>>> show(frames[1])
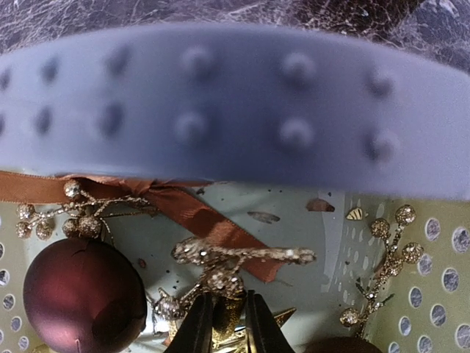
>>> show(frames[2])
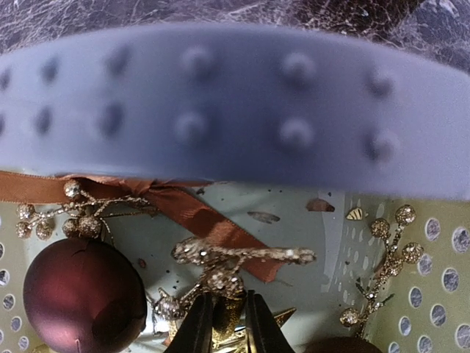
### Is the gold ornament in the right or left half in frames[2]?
right

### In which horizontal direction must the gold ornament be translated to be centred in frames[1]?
left

